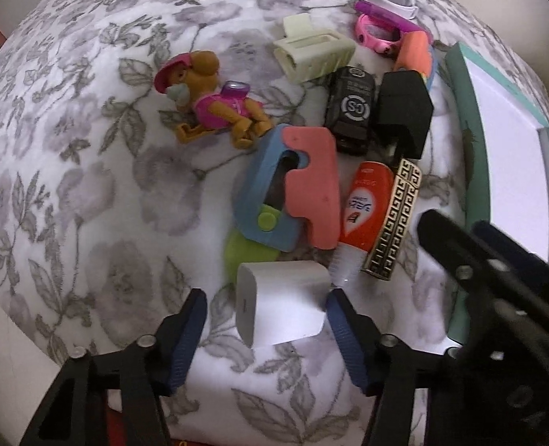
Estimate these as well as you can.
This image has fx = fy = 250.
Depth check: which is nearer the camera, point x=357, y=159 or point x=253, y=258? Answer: That's point x=253, y=258.
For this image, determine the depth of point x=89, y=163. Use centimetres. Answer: Looks like 14.3 centimeters.
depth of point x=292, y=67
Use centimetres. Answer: Estimated at 14.3 centimeters.
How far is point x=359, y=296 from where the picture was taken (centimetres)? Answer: Roughly 14.6 centimeters.
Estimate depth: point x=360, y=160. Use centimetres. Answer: The depth is 15.5 centimeters.
